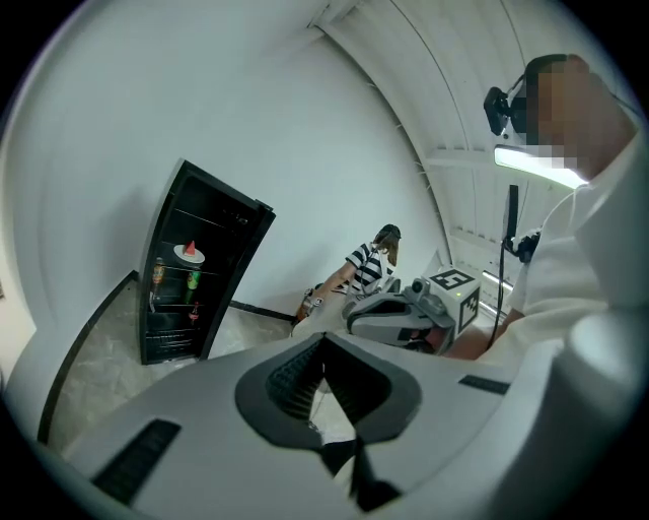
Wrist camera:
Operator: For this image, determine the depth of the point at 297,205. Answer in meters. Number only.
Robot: 1.31
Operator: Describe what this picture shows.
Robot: A fisheye view from a gripper shows a white room with a black shelf holding a few items, a person in a striped top, and another person up close wearing a head-mounted device.
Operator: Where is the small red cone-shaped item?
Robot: on the white plate
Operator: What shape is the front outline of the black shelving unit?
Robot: Rectangular
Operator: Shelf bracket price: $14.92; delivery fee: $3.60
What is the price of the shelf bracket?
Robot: $14.92
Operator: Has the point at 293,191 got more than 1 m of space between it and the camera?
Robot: Yes.
